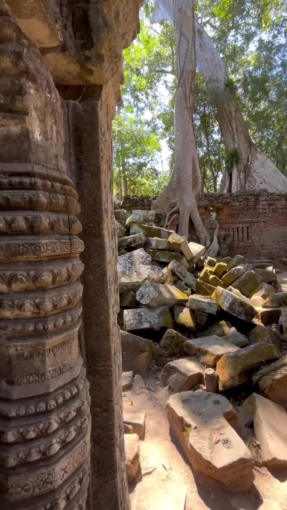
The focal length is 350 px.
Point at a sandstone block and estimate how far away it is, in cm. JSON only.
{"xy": [211, 437], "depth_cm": 264.8}
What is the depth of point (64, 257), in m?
1.470
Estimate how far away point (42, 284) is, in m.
1.360
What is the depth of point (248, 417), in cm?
319.9
